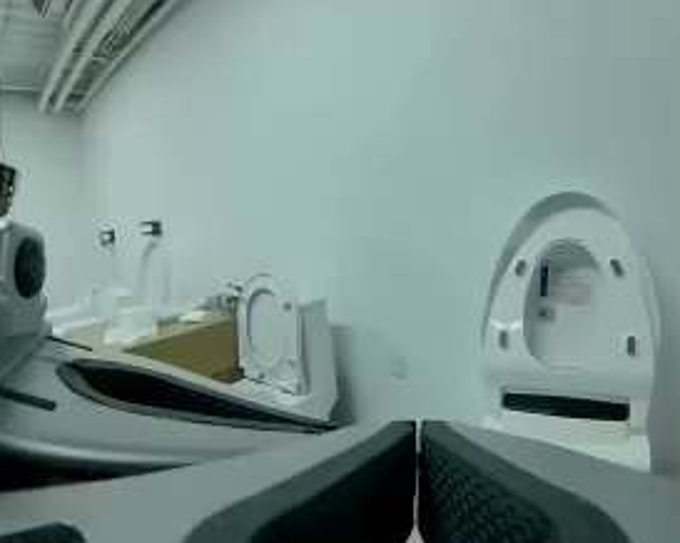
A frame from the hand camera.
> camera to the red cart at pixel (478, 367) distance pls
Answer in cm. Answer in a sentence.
I'd need a view that shows the red cart, and this one doesn't.
> Which of these two is further from the camera: the spot at (576, 250), the spot at (337, 70)? Answer in a sentence.
As for the spot at (576, 250) and the spot at (337, 70), the farther away is the spot at (337, 70).
